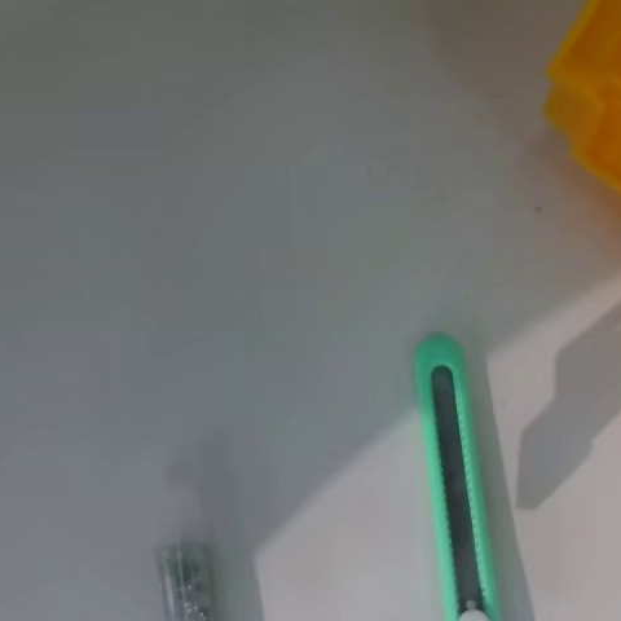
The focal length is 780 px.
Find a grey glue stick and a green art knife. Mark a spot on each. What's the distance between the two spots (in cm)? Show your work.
Grey glue stick: pixel (185, 577), depth: about 22.6 cm
Green art knife: pixel (456, 493), depth: about 22.9 cm
Offset across the image: about 8.1 cm
Depth offset = 22.9 - 22.6 = 0.3 cm
Straight-line distance = sqrt(offset across the image^2 + depth offset^2) = sqrt(8.1^2 + 0.3^2) = 8.1 cm
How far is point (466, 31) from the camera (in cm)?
26.3
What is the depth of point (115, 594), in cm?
23.2
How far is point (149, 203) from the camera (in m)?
0.26
